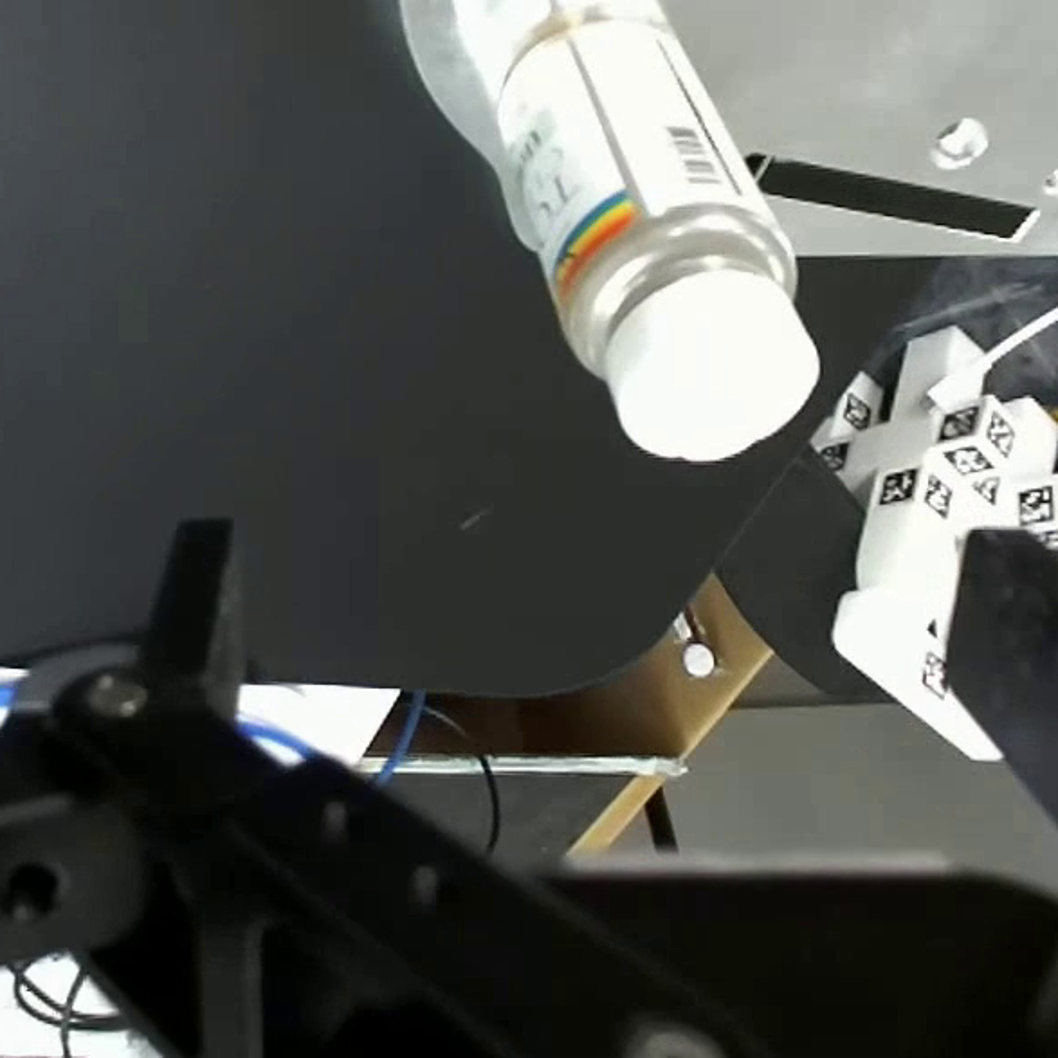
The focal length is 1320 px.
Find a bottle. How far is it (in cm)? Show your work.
Position in the image: (642, 218)
Edge pixels: (549, 289), (752, 179)
Size in the image = sqrt((752 - 549)^2 + (289 - 179)^2) = 231 px
Physical size: about 4.8 cm
Depth = focal length * physical size / size in the image = 1320 * 4.8 / 231 = 27.4 cm
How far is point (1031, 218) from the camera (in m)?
0.387
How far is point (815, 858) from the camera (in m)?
1.665
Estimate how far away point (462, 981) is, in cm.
7.6
